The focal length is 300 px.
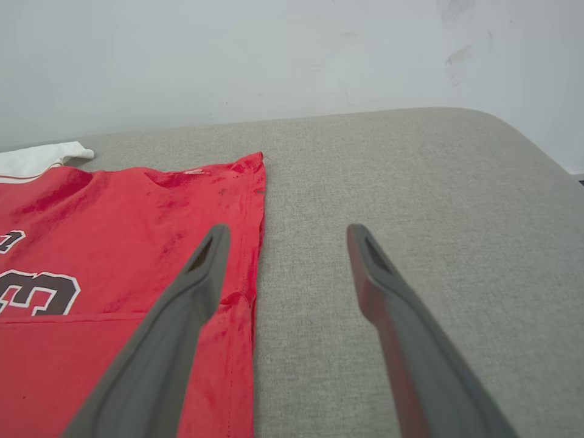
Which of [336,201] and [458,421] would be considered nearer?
[458,421]

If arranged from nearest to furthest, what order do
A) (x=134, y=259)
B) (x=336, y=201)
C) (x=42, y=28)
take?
(x=134, y=259) → (x=336, y=201) → (x=42, y=28)

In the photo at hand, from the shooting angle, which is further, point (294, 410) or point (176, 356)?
point (294, 410)

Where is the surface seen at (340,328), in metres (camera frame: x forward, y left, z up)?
(0.197, -0.032, -0.072)

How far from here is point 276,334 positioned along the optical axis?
0.194m

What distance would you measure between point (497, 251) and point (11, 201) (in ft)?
1.488

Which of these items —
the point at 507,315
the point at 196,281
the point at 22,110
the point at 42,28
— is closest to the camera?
the point at 196,281

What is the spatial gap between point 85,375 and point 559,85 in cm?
83.2

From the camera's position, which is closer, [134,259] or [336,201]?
[134,259]

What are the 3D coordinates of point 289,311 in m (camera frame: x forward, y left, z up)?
(0.205, 0.001, -0.063)

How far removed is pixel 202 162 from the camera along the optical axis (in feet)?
1.125

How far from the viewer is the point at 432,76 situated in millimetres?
549

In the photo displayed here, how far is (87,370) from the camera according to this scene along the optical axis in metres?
0.179

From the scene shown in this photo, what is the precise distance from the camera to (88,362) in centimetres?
18.2

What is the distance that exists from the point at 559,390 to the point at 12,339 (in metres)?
0.353

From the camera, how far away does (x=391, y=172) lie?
309 mm

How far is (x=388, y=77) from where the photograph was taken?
0.548m

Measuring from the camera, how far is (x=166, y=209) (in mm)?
275

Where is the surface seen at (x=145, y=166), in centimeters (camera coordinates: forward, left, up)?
(34.6, 17.5, 6.3)

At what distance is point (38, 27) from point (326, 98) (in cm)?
51.6

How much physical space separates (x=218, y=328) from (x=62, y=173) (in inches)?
9.86

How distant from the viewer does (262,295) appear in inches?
8.41
